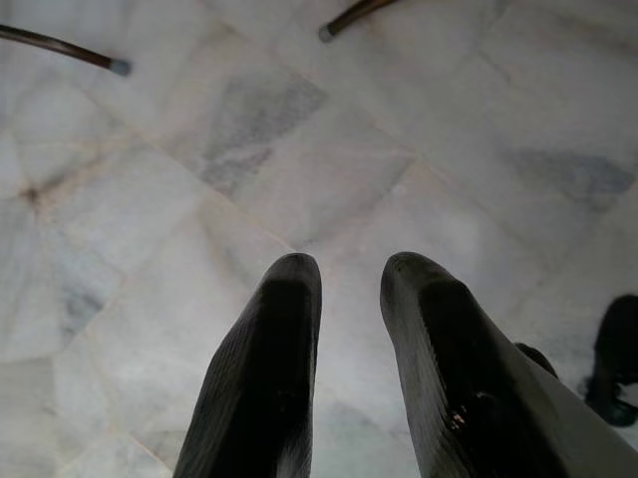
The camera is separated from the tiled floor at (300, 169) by 698 mm.
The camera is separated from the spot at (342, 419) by 681 mm.
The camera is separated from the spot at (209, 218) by 726 mm.
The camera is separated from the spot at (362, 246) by 682 mm.
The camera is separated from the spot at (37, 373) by 797 mm.
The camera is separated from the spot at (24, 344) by 801 mm.
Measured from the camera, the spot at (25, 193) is 812 mm away.
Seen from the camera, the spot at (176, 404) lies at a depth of 739 mm.
